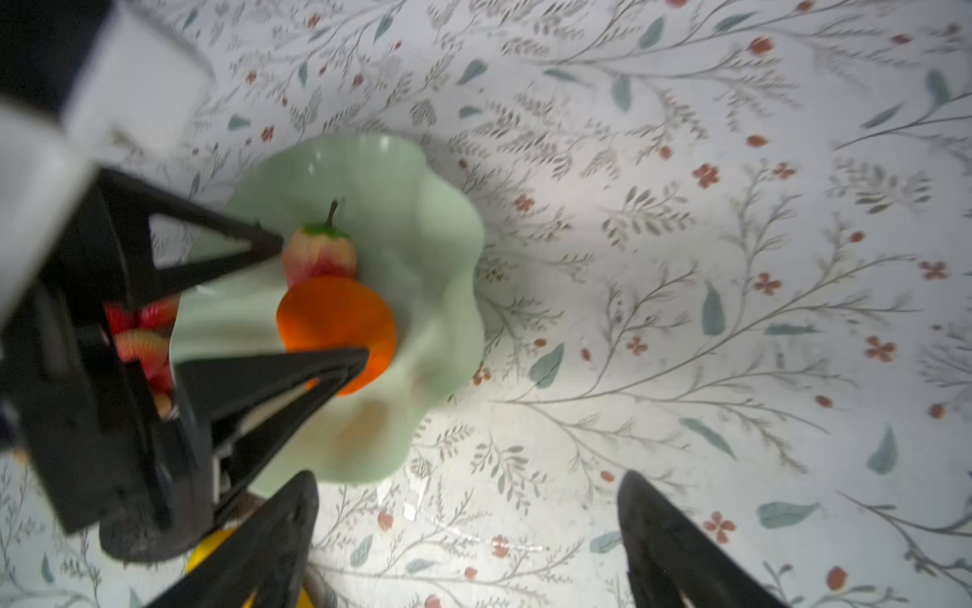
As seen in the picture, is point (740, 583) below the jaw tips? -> Yes
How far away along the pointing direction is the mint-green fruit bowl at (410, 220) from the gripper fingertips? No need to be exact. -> 19 cm
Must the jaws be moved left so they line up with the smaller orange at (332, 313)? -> Yes
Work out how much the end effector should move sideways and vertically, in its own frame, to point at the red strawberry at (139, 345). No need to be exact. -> Left: 24 cm and down: 5 cm
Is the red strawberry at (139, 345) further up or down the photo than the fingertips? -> Up
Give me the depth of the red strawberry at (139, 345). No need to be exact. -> 25 cm
